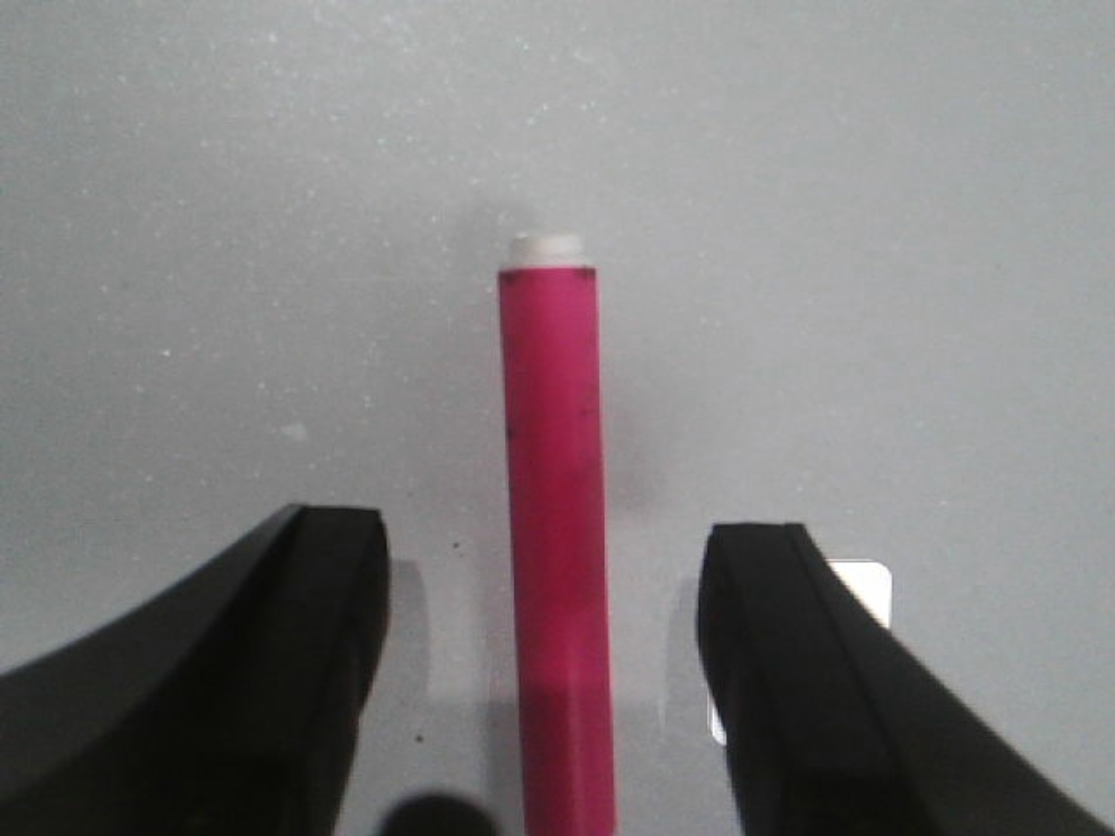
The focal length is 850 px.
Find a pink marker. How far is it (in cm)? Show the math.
Location: (547, 283)
Opposite edges: (513, 538), (603, 533)
Size in the image = sqrt((603 - 513)^2 + (538 - 533)^2) = 90 px
Actual size: about 1.5 cm
Depth = focal length * actual size / size in the image = 850 * 1.5 / 90 = 14.2 cm
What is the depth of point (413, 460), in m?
0.145
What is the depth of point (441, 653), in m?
0.147
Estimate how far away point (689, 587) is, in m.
0.152
